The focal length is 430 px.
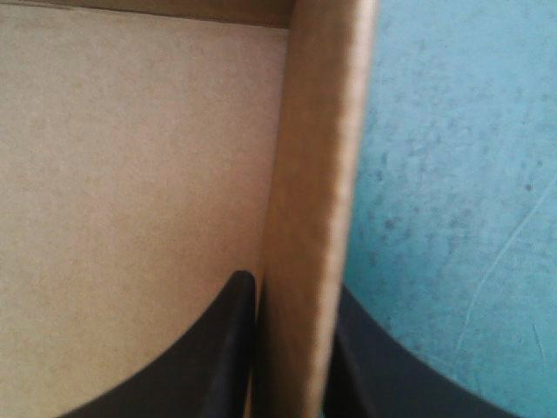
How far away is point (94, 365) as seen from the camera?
169 mm

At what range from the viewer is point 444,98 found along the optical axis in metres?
0.164

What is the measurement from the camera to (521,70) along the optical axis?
0.526 feet

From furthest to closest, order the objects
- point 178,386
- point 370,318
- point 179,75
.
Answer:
point 179,75, point 370,318, point 178,386

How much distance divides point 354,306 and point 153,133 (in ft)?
0.332

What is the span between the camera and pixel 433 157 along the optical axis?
165mm

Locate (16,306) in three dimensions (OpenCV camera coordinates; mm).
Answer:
(-102, 46, 169)

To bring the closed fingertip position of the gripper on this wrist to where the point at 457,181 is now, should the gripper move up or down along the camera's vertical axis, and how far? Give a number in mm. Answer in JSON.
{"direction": "up", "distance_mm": 35}

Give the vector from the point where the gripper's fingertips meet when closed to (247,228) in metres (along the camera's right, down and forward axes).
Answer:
(-0.013, -0.017, 0.040)

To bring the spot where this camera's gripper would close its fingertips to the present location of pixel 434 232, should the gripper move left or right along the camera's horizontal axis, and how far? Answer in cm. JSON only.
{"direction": "right", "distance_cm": 5.9}

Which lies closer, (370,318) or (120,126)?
(370,318)

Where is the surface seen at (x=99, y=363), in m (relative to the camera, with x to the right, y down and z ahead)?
(-0.069, 0.068, 0.169)

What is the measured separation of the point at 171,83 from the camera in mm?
158

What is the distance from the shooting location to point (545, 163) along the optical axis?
0.526ft

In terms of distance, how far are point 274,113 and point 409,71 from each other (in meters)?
0.054

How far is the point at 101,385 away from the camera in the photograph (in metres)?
0.171

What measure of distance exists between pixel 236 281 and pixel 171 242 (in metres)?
0.062

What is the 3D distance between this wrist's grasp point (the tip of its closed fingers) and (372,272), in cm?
6.0

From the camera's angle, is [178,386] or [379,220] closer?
[178,386]

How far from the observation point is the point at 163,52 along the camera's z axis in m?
0.158

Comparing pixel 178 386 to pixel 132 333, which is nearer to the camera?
pixel 178 386

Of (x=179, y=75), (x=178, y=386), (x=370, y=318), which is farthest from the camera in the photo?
(x=179, y=75)

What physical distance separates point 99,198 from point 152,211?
0.021m

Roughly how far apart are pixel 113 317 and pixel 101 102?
3.21 inches

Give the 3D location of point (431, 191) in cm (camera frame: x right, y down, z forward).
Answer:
(5.9, 0.1, 16.6)

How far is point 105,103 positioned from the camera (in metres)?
0.161
